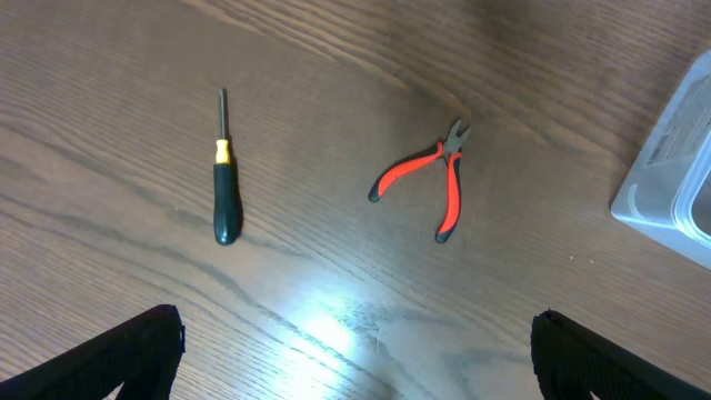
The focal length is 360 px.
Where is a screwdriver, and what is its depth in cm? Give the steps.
Pixel: (228, 205)
Endpoints: (227, 97), (227, 245)
Span in the image = 245 - 97 = 148 px
Real span ≈ 14.5 cm
Distance = focal length · real span / span in the image = 360 · 14.5 / 148 = 35.3 cm
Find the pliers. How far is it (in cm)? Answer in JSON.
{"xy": [446, 149], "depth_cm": 32.8}
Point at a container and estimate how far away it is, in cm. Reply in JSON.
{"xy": [662, 200], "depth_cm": 24.7}
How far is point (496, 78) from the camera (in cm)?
33.0
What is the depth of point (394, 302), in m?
0.335
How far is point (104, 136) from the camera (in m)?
0.368
